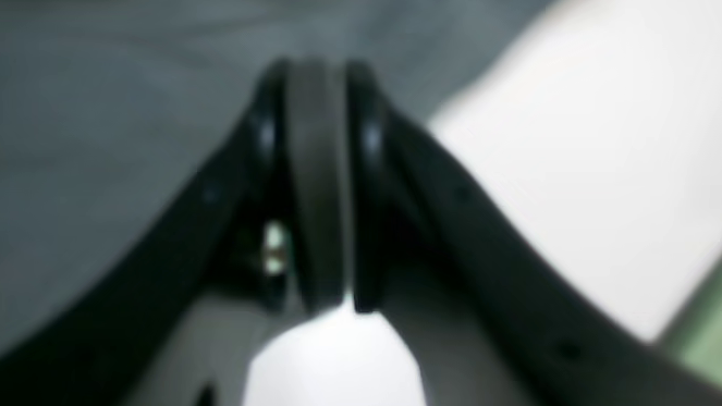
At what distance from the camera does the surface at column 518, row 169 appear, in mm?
About 212 millimetres.

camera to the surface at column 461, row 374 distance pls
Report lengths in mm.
About 75 millimetres.

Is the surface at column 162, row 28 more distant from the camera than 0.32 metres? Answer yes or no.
No.

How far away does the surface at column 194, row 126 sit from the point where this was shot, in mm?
About 147 millimetres.

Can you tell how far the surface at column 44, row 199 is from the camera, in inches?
About 5 inches.

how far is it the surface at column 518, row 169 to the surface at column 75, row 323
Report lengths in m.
About 0.17 metres.

